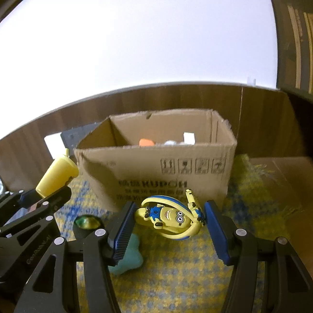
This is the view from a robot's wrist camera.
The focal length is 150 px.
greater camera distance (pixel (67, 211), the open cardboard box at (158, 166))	pixel (67, 211)
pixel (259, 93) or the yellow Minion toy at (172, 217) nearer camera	the yellow Minion toy at (172, 217)
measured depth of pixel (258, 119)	30.9 centimetres
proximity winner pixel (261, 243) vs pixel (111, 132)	pixel (261, 243)
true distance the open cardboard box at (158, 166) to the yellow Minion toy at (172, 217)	9.6 centimetres
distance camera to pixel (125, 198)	24.3 centimetres
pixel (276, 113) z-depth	28.8 centimetres
